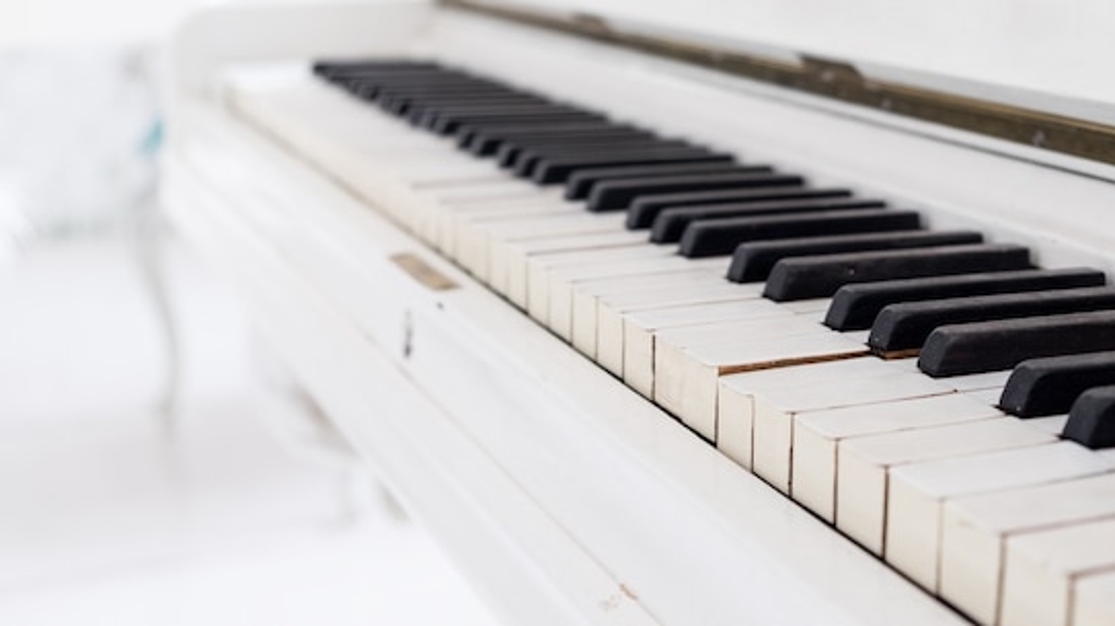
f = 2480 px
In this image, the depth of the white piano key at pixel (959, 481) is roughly 56 cm.
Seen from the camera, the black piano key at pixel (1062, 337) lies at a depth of 64 cm.
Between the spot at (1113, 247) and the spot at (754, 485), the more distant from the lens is the spot at (1113, 247).
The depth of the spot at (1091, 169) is 73 cm.
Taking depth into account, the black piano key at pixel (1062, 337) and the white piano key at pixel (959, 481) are 10 cm apart.
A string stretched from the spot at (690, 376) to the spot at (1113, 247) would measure 14 cm.
